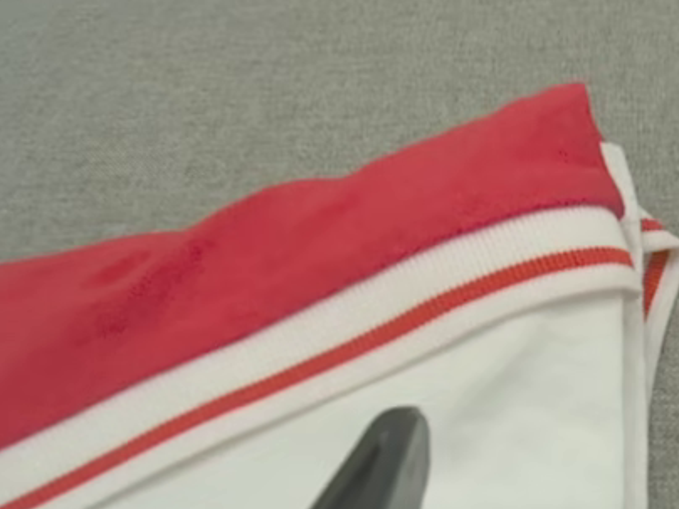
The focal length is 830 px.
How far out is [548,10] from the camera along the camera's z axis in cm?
24.8

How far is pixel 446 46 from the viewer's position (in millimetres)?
245

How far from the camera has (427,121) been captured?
0.218 metres

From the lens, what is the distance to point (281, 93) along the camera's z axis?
245mm

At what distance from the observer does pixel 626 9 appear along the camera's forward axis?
0.781 ft

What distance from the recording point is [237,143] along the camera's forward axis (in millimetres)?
232

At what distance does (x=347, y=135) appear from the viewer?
0.729 ft

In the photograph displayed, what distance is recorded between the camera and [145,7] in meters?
0.315

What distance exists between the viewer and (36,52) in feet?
1.005
